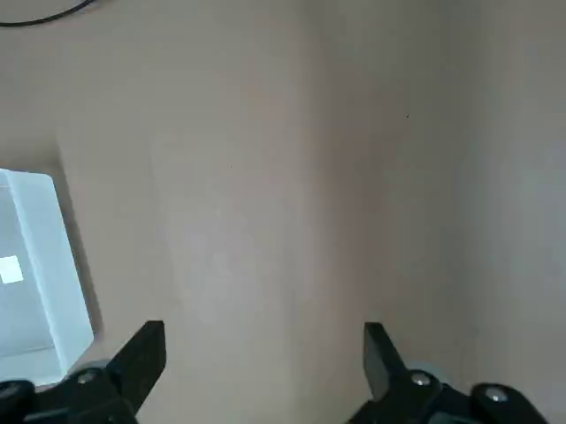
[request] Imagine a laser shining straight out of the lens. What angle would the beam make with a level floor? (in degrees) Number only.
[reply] 83
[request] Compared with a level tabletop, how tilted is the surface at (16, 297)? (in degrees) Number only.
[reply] 1
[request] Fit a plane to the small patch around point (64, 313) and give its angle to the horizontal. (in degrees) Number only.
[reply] 83
